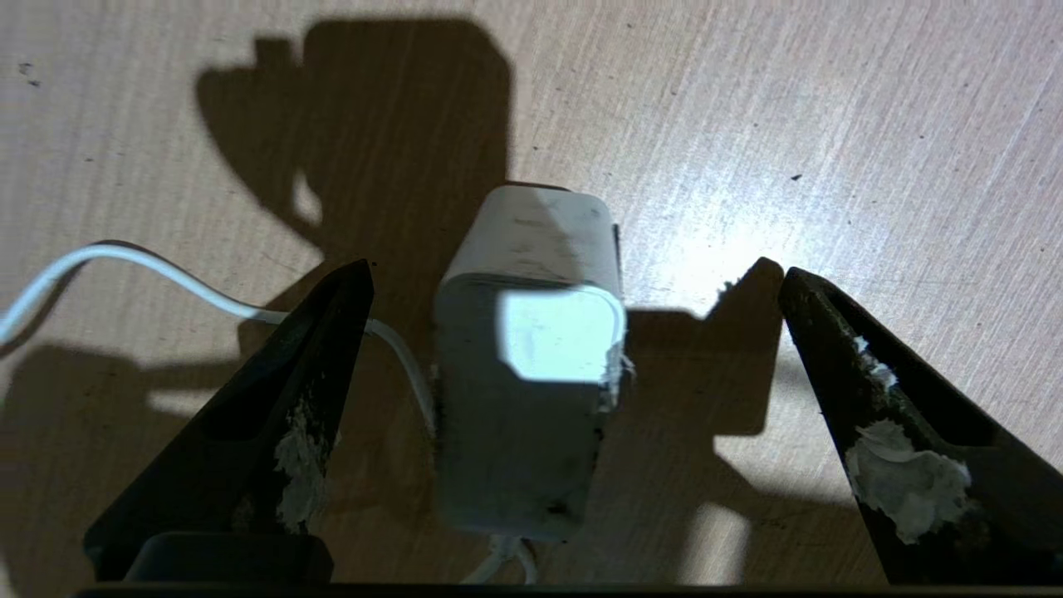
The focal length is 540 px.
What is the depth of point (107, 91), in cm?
13.4
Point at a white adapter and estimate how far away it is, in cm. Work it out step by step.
Position in the image: (529, 308)
Edge pixels: (438, 353), (621, 371)
Apparent size = √((621 - 438)² + (371 - 353)²) = 184 px
Actual size ≈ 2.9 cm
Distance from the camera = focal length × actual size / apparent size = 540 × 2.9 / 184 = 8.5 cm
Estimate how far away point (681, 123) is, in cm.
12.5
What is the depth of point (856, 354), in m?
0.093
